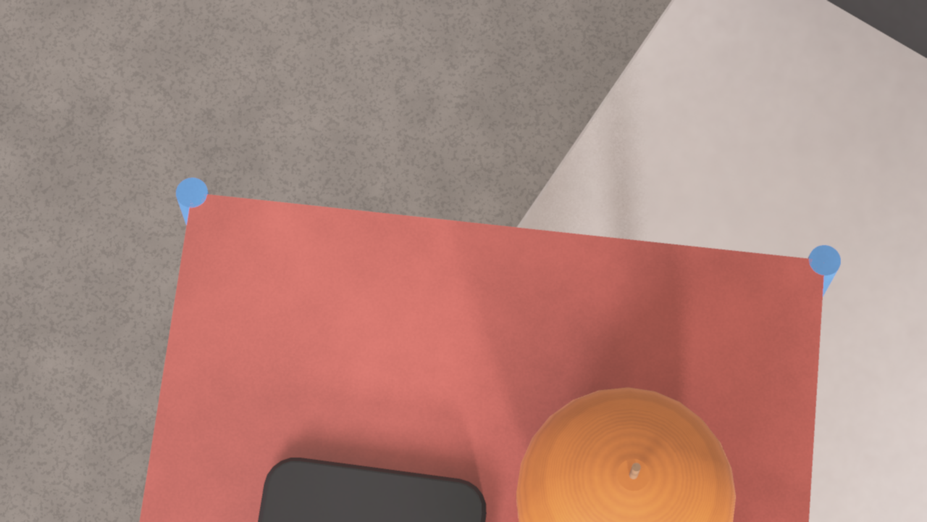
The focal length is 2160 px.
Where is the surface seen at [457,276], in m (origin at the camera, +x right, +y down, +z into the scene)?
(-0.002, 0.005, 0.704)

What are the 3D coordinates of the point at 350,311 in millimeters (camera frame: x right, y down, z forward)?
(-37, 16, 700)

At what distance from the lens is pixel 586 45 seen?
8.003 ft

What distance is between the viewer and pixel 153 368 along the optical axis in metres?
2.32

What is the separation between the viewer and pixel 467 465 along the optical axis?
26.95 inches

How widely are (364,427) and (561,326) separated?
72 millimetres

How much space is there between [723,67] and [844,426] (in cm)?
25.2

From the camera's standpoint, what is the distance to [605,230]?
4.539 feet

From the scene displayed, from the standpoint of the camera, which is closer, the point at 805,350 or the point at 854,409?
the point at 805,350

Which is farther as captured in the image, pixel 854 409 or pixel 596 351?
pixel 854 409

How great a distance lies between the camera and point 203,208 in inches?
27.98

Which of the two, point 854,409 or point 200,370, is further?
point 854,409

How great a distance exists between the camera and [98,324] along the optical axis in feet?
7.65

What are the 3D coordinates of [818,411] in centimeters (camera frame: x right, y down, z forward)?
(22.2, 9.4, 134.7)

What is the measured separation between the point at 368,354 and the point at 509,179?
5.574ft

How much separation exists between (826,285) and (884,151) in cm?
70.6

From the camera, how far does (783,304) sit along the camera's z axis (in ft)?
2.30

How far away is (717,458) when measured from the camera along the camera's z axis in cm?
63.5

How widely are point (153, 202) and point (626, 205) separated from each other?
108.5cm

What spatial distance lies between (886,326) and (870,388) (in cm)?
4.2

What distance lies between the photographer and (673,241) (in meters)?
1.38
